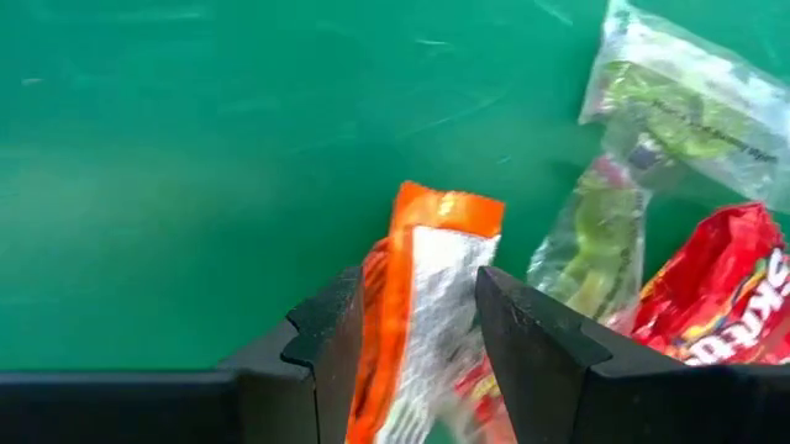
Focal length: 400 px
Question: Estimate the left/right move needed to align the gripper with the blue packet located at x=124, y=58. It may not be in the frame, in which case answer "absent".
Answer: absent

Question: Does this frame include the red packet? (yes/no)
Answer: Yes.

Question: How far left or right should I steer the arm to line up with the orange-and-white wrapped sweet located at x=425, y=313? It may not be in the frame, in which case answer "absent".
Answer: Left 0.2 centimetres.

